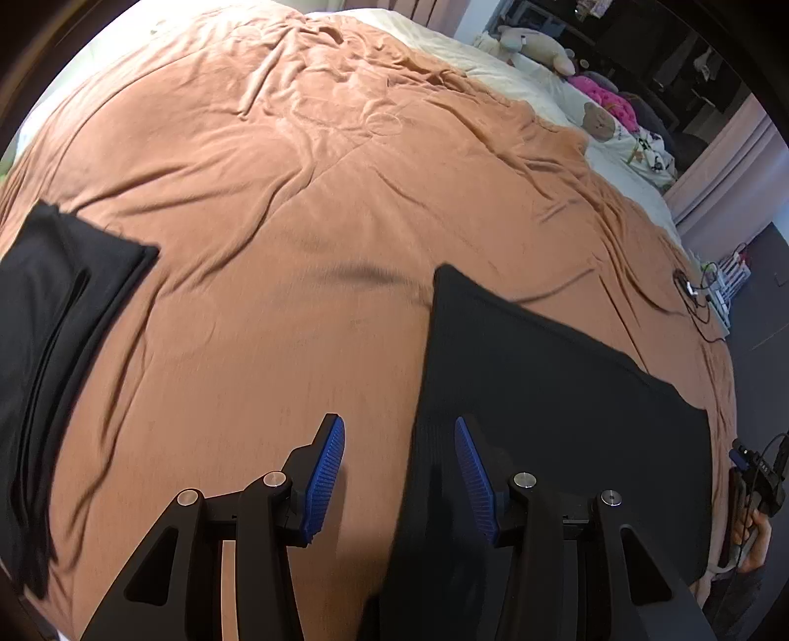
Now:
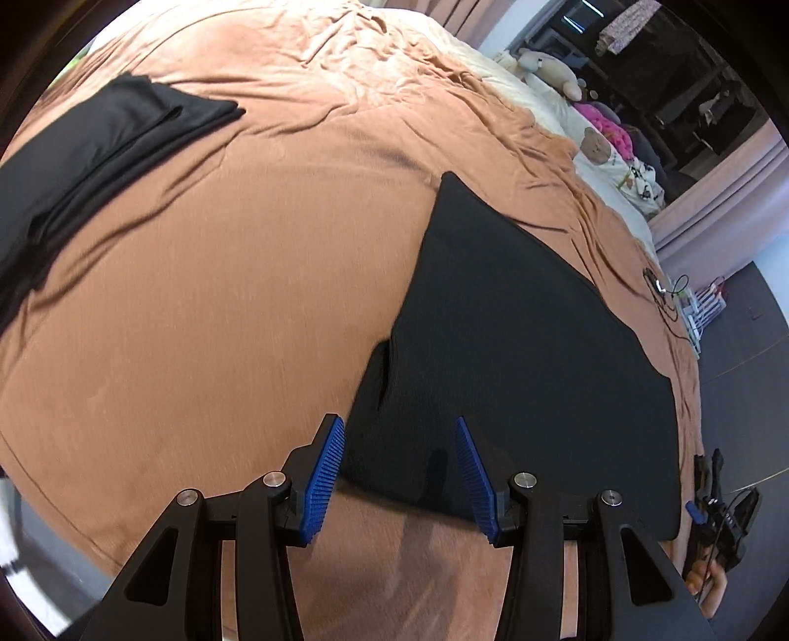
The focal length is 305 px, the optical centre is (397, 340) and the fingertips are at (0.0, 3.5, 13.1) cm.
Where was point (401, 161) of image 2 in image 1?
[373, 277]
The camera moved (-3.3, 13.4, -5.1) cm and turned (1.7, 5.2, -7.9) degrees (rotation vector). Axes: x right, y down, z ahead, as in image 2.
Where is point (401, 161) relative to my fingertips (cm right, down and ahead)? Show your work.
Match in image 1: (373, 277)
Lens distortion: too large to triangulate
Estimated depth ≈ 27.3 cm
Right of the camera ≈ 0.4 cm
Down from the camera ≈ -18.3 cm
From the fingertips = (right, down, depth) - fingertips = (0.4, -18.3, 27.3) - (0.0, 3.5, 13.1) = (0.4, -21.8, 14.2) cm
Between the fingers? no
